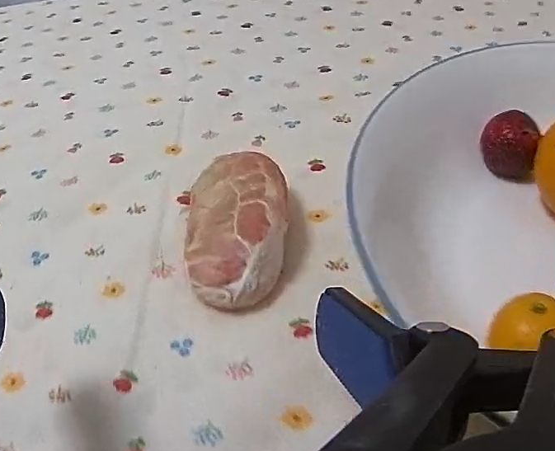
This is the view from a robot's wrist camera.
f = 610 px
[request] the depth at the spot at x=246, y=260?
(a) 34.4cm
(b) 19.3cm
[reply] (b)
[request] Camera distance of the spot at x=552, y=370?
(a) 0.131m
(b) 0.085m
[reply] (b)
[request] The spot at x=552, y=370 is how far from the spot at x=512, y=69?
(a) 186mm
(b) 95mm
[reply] (a)
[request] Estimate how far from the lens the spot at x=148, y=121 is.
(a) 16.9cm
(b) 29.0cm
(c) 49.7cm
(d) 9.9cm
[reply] (b)
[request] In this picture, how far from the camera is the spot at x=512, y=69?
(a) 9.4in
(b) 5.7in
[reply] (a)
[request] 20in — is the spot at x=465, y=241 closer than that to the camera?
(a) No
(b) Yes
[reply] (b)
